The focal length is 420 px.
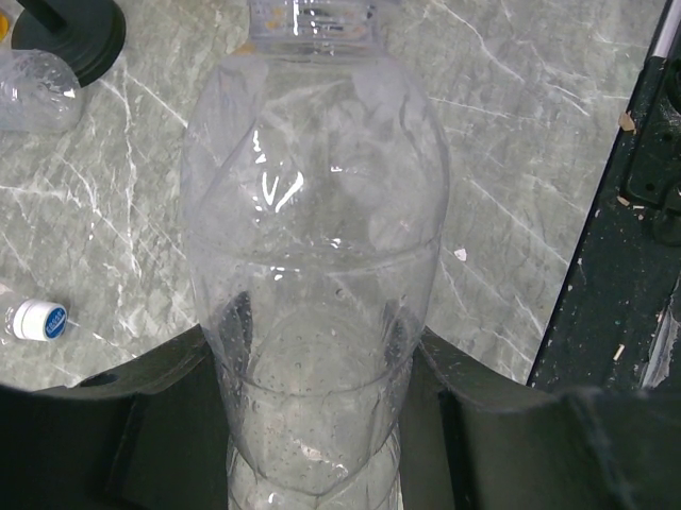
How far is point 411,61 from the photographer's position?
346 millimetres

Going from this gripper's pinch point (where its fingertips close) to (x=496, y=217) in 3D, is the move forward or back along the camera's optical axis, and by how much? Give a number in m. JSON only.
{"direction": "forward", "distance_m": 0.158}

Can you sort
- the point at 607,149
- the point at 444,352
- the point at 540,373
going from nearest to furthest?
the point at 444,352
the point at 540,373
the point at 607,149

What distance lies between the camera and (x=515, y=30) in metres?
0.337

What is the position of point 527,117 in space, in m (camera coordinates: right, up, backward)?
(0.146, 0.109, -0.320)

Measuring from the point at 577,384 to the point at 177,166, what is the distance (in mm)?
348

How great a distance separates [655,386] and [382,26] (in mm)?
340

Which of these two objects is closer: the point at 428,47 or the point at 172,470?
the point at 172,470

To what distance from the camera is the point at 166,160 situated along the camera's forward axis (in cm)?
35.7

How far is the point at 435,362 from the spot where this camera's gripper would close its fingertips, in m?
0.066

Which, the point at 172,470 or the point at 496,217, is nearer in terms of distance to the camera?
the point at 172,470

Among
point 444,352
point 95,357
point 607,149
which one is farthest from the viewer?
point 95,357

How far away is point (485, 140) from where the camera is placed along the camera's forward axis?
32.1 centimetres

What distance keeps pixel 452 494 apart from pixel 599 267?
270mm

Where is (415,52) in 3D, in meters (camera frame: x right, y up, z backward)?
(0.064, 0.171, -0.345)

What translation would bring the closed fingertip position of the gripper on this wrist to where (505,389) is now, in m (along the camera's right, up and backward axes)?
(0.035, -0.006, 0.076)

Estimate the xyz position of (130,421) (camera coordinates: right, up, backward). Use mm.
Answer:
(-32, -25, -63)

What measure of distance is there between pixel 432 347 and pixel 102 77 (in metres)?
0.423

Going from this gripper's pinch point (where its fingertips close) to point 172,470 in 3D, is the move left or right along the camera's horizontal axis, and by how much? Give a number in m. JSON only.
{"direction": "left", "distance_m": 0.026}

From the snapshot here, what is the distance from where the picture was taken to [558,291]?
0.290m

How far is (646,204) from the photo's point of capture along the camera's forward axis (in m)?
0.290

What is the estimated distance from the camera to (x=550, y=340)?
28.4 cm

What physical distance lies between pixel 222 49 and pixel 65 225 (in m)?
0.209

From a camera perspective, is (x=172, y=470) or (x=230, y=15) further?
(x=230, y=15)

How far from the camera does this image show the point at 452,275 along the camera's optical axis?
0.993 ft

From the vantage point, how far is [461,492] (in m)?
0.071

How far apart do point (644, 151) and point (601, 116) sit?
0.040 metres
